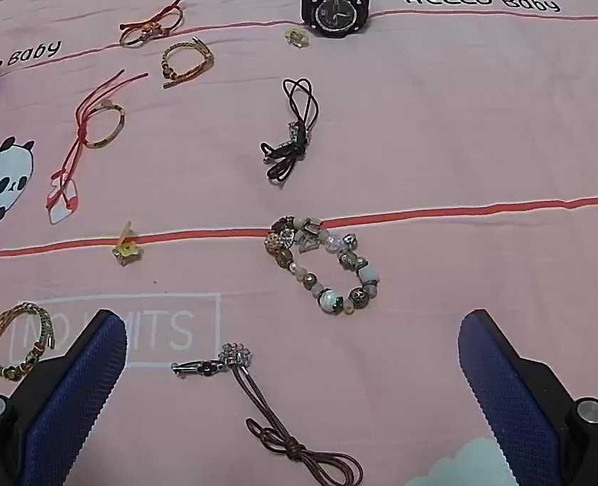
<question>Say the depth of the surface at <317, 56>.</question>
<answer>about 369 millimeters</answer>
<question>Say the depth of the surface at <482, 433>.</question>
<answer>about 212 millimeters</answer>
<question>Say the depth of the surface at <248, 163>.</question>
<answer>about 309 millimeters</answer>
